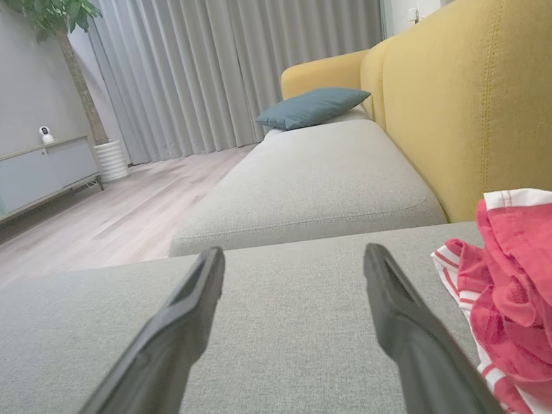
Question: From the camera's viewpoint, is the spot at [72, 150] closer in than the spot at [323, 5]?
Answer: Yep.

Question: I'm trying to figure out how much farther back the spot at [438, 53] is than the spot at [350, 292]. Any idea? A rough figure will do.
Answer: By about 32 centimetres.

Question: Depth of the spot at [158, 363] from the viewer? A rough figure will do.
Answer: Estimated at 7 centimetres.

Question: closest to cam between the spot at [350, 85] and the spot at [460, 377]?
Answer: The spot at [460, 377] is in front.

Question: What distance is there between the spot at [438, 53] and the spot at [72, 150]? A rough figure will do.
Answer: I get 295 centimetres.

